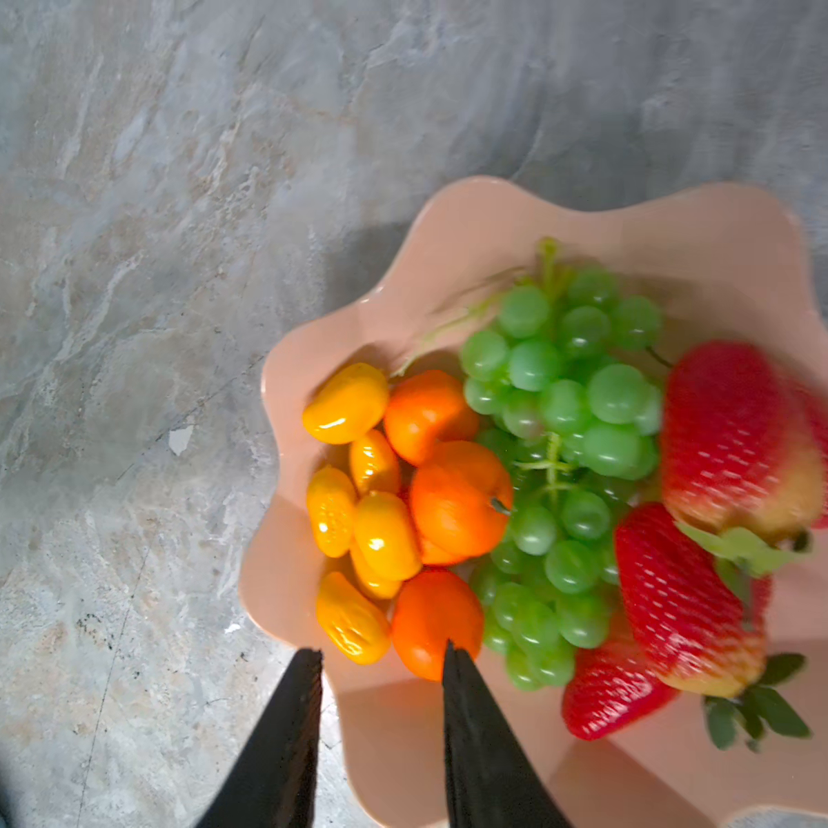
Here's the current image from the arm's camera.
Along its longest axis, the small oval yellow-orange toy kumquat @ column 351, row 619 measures 3.8 cm.
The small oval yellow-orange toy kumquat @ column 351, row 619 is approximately 2.3 cm in width.
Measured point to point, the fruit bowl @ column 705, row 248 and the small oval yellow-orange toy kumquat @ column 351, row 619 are 19.3 cm apart.
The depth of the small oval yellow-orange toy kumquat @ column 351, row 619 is 20.4 cm.
